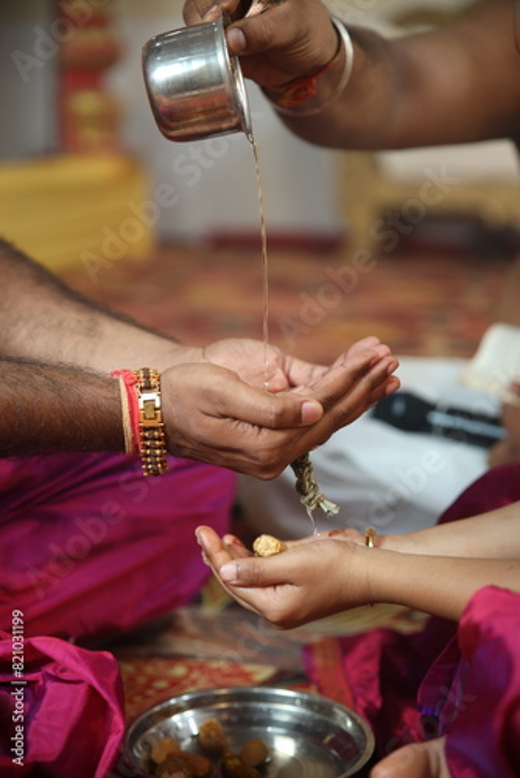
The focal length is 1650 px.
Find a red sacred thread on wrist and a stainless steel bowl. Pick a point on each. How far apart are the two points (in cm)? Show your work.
Red sacred thread on wrist: at (130, 410), depth ≈ 108.3 cm
Stainless steel bowl: at (195, 83), depth ≈ 107.3 cm
Gap in the image plane ≈ 21.7 cm
Depth gap = 108.3 − 107.3 = 1.0 cm
Distance = √(gap in the image plane² + depth gap²) = √(21.7² + 1.0²) = 21.7 cm
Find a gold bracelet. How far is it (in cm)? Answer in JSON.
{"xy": [151, 422], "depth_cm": 107.9}
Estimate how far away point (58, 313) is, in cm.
125.2
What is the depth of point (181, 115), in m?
1.089
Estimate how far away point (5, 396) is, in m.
1.055
